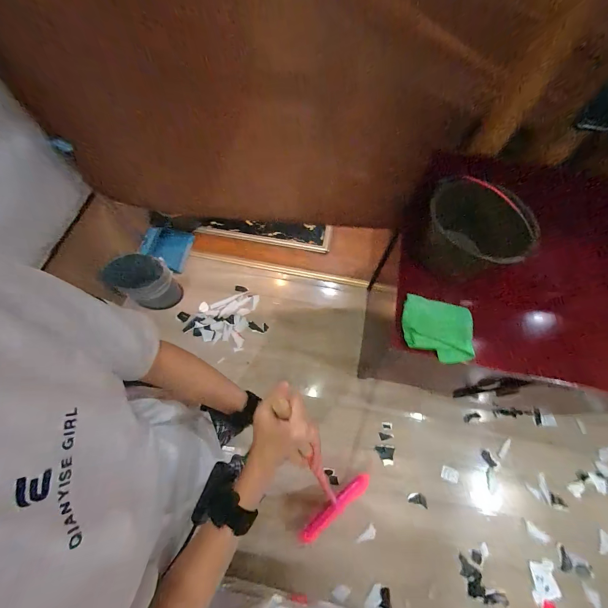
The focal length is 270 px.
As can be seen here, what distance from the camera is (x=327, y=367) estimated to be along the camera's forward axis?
1.286 meters

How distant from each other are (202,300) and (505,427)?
62.86 inches

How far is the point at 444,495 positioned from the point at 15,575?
1.339 meters

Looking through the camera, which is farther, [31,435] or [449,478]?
[449,478]

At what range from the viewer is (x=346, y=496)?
3.315 ft

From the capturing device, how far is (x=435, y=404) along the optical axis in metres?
1.207

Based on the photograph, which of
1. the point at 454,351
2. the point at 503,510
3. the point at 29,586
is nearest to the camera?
the point at 29,586

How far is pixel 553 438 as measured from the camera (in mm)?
1162

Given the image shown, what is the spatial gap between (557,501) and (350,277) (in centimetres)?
125.1

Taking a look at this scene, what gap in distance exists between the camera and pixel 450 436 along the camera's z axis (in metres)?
1.179

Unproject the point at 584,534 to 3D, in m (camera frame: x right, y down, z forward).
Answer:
(1.129, 0.926, 1.097)

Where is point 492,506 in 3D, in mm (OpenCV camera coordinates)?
(751, 808, 1086)

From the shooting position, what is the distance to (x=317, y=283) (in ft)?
4.907

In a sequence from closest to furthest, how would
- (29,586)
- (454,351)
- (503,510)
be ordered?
(29,586) < (454,351) < (503,510)

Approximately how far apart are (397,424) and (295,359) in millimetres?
537

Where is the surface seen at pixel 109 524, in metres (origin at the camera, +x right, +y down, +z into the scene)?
(-0.148, 0.168, 0.207)

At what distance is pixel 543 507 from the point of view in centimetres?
114.2

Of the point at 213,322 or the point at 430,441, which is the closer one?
the point at 430,441

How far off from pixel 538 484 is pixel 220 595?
126.8cm

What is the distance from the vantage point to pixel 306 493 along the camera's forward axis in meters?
1.064

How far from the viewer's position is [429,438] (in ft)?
3.837

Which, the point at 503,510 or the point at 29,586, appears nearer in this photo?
the point at 29,586

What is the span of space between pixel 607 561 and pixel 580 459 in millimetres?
347
